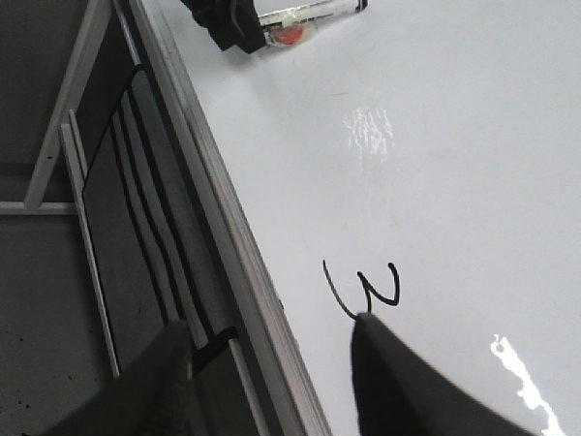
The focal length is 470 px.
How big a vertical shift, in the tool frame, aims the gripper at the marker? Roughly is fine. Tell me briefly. Move 9 cm up.
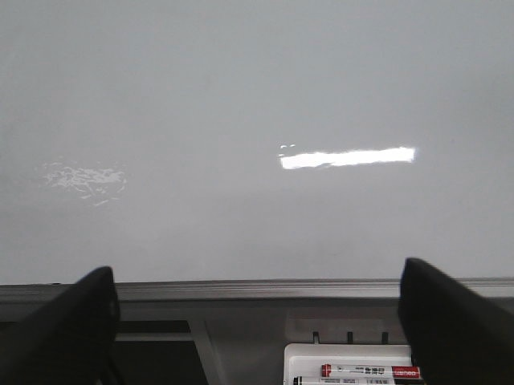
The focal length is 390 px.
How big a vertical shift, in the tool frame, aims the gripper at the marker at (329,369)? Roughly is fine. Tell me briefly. Move 29 cm down.
